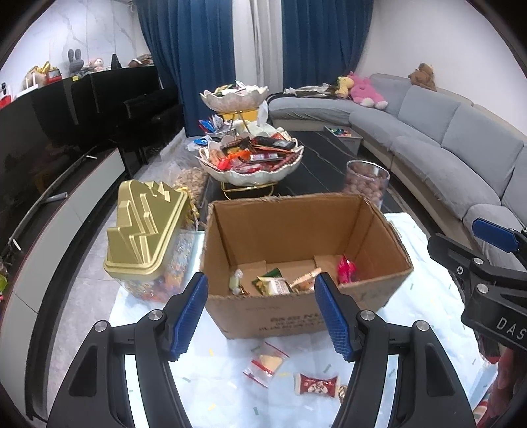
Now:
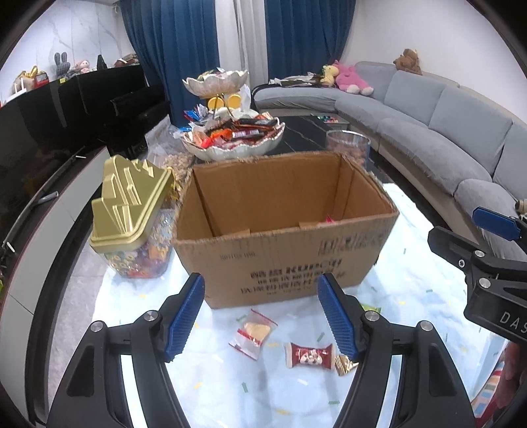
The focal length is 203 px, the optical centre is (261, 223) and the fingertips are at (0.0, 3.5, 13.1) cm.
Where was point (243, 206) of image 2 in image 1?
[262, 241]
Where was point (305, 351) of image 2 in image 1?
[313, 382]
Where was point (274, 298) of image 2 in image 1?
[288, 333]
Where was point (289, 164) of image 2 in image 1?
[311, 204]
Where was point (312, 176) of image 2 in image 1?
[331, 216]
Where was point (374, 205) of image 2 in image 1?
[391, 256]
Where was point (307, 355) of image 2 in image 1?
[314, 385]
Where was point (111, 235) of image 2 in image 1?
[127, 264]
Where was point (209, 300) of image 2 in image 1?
[226, 333]
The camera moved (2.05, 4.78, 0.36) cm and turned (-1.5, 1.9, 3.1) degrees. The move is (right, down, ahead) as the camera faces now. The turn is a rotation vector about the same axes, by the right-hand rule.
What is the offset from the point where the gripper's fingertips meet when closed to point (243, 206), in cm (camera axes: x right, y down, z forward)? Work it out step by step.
Match in image 1: (262, 241)
Lens distortion: small
Corrected for the turn = (262, 241) rotated by (1.5, -1.9, -3.1) degrees = (256, 236)
Disparity in y = 236 - 206 = 30 px
Pixels from centre = 236 - 223 = 13 px
Depth = (focal length × move down - pixels from centre × move ahead) / disparity = (203 × 4.78 - 13 × 0.36) / 30 = (970.34 - 4.68) / 30 = 965.66 / 30 = 32.2 cm
Right of the camera = (x - centre x) × depth / focal length = (243 - 261) × 32.2 / 203 = -2.9 cm
Down from the camera = (y - centre y) × depth / focal length = (206 - 223) × 32.2 / 203 = -2.7 cm
From the fingertips = (right, down, depth) - fingertips = (-2.9, -2.7, 32.2) - (0.0, 3.5, 13.1) = (-2.9, -6.2, 19.1) cm
Would the fingertips close on that exact spot? no
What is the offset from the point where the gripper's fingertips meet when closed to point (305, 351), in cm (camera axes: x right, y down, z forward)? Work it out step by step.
Match in image 1: (313, 382)
Lens distortion: too large to triangulate
Depth ≈ 20.6 cm
Right of the camera ≈ 5.4 cm
Down from the camera ≈ 15.5 cm
From the fingertips = (right, down, depth) - fingertips = (5.4, 15.5, 20.6) - (0.0, 3.5, 13.1) = (5.4, 12.0, 7.5) cm
Would the fingertips close on that exact spot? no
